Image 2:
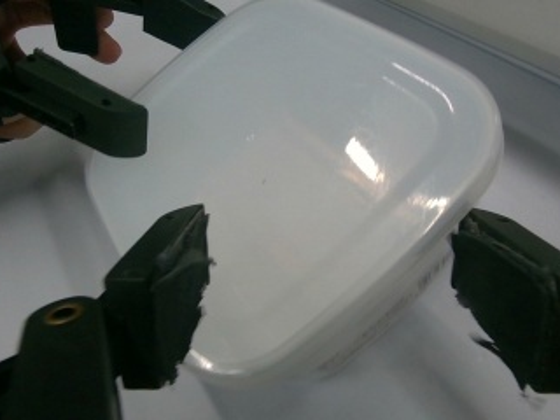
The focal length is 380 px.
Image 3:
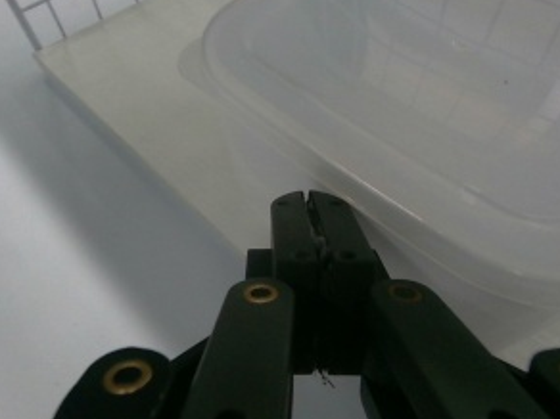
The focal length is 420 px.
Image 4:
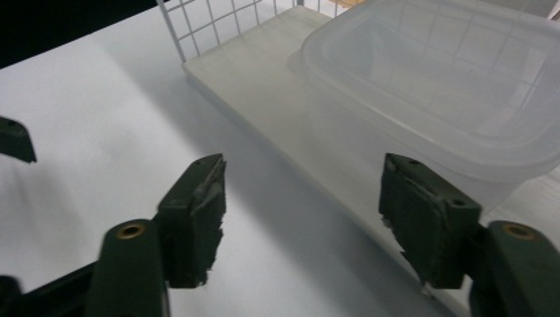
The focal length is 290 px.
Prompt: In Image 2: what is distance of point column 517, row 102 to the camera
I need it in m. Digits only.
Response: 0.173

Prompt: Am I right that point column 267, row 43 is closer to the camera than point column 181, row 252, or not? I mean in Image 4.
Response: Nope.

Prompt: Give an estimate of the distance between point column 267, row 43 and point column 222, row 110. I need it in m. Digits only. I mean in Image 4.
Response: 0.085

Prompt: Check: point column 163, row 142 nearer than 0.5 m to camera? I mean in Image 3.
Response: Yep.

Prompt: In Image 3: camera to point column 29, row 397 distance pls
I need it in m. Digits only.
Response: 0.141

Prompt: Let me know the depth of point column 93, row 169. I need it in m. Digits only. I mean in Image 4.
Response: 0.223

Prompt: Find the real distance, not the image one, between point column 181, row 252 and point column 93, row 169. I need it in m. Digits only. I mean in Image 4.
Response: 0.196

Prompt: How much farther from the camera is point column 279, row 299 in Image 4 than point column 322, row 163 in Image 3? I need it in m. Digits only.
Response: 0.048

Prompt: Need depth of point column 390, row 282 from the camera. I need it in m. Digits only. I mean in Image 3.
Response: 0.076

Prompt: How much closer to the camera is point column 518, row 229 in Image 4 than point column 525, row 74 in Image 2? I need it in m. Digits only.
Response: 0.112

